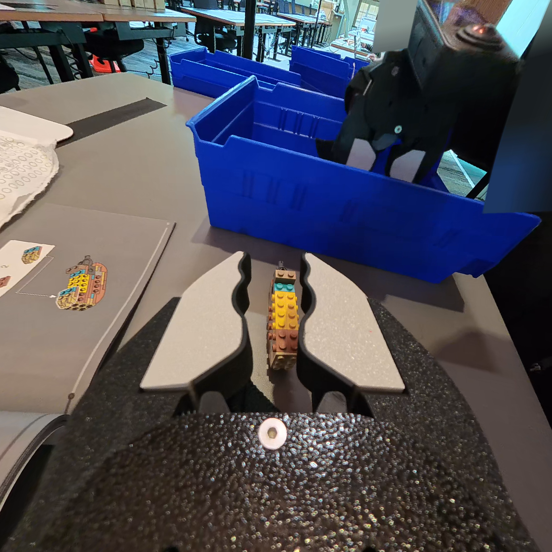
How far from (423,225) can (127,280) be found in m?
0.255

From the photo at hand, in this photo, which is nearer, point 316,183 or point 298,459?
point 298,459

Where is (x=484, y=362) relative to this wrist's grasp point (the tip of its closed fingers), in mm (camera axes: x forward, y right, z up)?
(63, 187, -88)

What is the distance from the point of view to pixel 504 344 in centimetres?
22.3

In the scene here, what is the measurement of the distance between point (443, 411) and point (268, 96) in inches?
15.24

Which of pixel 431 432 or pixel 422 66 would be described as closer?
pixel 431 432

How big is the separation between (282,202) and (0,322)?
0.716 ft

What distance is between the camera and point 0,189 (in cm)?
21.4

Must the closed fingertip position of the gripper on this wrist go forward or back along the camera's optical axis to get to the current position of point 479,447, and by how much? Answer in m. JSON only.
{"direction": "back", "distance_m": 0.092}

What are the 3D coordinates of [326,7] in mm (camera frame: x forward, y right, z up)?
(4673, 1024, 5427)

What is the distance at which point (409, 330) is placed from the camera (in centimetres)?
21.4

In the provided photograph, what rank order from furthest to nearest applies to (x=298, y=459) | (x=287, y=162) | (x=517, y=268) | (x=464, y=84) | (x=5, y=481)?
(x=517, y=268), (x=287, y=162), (x=464, y=84), (x=5, y=481), (x=298, y=459)

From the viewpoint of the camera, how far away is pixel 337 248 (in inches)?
9.59

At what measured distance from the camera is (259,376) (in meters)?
0.165

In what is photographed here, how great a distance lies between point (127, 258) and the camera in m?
0.208

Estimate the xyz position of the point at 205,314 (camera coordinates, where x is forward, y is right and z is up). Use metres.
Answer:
(0.084, -0.026, -0.014)

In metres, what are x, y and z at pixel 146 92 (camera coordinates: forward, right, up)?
(0.486, -0.271, 0.384)

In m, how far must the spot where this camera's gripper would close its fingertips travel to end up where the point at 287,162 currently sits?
0.084

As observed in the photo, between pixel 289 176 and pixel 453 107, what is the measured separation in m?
0.150

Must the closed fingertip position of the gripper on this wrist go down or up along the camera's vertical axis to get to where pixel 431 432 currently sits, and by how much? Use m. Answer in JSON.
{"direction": "down", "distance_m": 0.047}

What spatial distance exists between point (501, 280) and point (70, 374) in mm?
398

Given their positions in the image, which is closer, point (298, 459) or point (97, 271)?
point (298, 459)

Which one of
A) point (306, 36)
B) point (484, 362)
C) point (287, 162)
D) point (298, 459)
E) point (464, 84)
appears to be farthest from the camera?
point (306, 36)

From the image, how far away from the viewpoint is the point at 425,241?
0.211 metres

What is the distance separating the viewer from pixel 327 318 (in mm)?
83

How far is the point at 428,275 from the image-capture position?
24.8cm

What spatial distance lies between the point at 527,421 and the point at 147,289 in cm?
31.7
